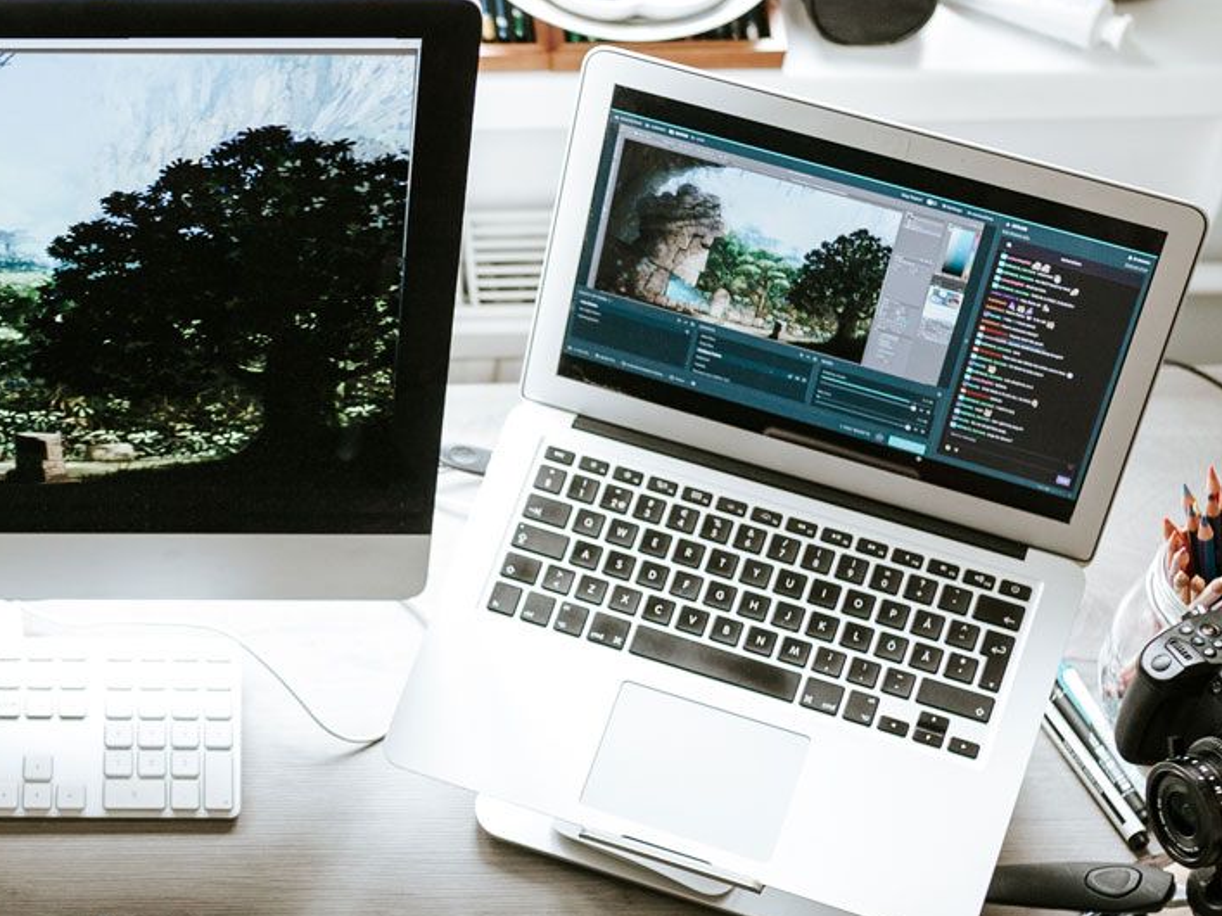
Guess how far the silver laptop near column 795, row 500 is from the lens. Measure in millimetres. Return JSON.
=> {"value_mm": 1744}
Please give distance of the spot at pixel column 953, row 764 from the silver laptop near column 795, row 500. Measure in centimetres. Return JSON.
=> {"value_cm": 17.2}
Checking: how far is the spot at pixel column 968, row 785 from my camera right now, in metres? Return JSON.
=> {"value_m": 1.680}
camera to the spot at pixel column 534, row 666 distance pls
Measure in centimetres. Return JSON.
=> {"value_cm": 172.4}
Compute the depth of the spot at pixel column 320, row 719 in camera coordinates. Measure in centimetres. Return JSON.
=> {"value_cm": 179.8}
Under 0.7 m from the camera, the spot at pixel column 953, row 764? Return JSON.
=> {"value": false}
